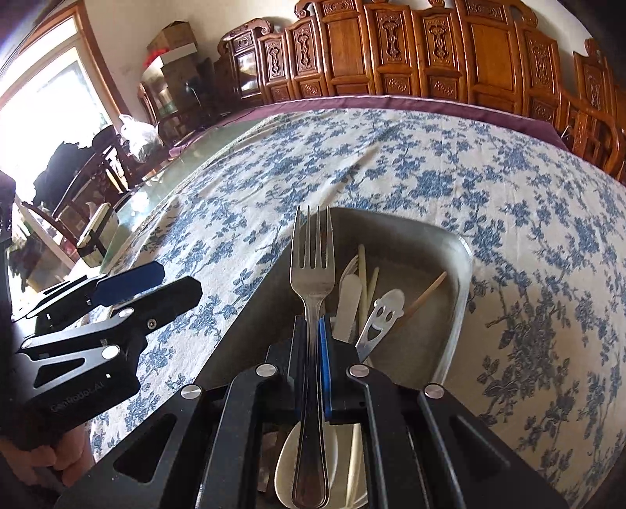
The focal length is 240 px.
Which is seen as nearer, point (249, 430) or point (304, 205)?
point (249, 430)

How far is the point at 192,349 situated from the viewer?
19.7 centimetres

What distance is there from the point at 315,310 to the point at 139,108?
2149 millimetres

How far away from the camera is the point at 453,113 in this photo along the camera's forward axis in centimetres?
63.0

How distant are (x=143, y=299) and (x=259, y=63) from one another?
1633mm

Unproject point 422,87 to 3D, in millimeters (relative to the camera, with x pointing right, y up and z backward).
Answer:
(496, 790, -774)

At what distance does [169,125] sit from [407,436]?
180.0 centimetres

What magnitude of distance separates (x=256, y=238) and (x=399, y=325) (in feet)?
0.59

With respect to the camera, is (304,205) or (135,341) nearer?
(135,341)

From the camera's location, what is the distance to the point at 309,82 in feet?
3.42

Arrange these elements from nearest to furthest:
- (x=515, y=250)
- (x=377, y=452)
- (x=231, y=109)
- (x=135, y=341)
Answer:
1. (x=377, y=452)
2. (x=135, y=341)
3. (x=515, y=250)
4. (x=231, y=109)

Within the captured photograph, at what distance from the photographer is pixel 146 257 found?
0.31m

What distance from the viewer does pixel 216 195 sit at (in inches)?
14.45

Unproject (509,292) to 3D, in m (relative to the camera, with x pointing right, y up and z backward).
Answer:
(0.167, -0.023, -0.151)

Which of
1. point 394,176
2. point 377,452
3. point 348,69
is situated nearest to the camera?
point 377,452

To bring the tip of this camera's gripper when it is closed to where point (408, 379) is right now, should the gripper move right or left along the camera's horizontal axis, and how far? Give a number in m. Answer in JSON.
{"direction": "right", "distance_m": 0.064}

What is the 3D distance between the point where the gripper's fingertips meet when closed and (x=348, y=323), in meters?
0.03

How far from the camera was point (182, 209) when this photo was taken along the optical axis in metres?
0.38

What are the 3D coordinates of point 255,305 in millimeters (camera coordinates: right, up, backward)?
(-36, -27, -151)

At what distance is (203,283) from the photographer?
0.25m

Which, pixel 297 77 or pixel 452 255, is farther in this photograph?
pixel 297 77

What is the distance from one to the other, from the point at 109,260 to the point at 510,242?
2.103ft

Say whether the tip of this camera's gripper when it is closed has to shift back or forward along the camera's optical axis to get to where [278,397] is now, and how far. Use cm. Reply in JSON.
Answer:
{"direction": "back", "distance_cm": 5.8}

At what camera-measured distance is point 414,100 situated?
2.506 feet

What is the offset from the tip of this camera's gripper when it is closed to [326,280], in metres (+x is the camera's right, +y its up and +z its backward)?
(0.007, 0.027, -0.013)

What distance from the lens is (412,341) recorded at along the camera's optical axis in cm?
15.5

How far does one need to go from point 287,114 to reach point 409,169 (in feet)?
1.44
